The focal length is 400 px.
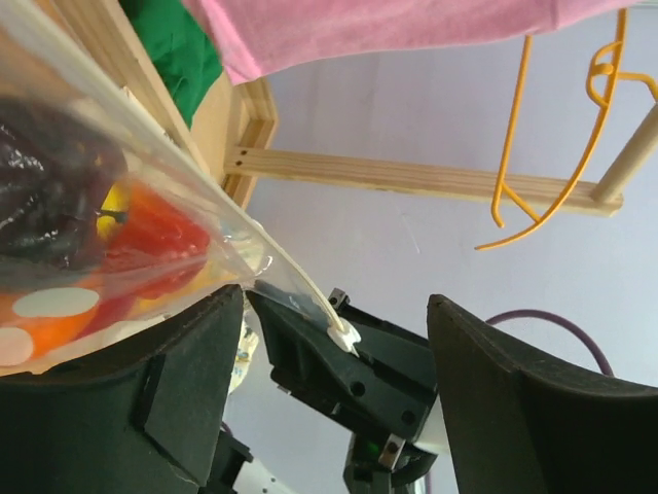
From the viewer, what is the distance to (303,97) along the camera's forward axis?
0.781 meters

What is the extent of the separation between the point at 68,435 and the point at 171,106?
1.386ft

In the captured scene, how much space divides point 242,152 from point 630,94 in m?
0.662

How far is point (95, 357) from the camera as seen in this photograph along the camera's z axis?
0.271ft

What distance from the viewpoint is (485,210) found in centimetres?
71.5

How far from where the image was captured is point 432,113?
0.735m

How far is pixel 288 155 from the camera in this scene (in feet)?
2.109

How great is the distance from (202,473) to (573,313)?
0.727 meters

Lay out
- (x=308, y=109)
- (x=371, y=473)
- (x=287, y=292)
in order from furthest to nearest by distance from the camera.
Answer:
(x=308, y=109), (x=371, y=473), (x=287, y=292)

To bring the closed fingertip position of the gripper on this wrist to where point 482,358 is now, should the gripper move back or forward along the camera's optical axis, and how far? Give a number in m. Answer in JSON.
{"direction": "back", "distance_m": 0.055}

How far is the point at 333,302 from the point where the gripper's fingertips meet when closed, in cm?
14.2

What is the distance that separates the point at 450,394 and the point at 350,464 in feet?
0.840

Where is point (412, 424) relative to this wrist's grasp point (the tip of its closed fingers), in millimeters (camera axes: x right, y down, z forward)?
(44, 78, 72)

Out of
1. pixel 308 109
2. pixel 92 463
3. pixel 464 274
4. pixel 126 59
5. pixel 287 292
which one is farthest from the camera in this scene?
pixel 308 109

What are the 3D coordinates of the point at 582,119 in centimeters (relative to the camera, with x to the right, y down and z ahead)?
(42.7, -22.6, 68.6)

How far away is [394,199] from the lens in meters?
0.747

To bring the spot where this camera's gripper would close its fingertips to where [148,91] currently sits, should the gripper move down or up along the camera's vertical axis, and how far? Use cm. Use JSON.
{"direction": "up", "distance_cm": 17.6}

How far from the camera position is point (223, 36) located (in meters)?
0.224

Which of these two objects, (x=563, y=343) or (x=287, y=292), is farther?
(x=563, y=343)

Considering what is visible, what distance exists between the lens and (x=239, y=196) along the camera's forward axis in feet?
2.083

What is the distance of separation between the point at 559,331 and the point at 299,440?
0.521 m

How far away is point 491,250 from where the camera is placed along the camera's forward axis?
2.334 ft

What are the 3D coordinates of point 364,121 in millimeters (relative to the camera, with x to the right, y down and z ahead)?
(55, -243, 758)

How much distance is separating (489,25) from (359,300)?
597 mm

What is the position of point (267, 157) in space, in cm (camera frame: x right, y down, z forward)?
(-10.9, -14.9, 64.5)

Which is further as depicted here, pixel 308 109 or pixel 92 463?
pixel 308 109

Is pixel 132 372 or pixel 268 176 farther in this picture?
pixel 268 176
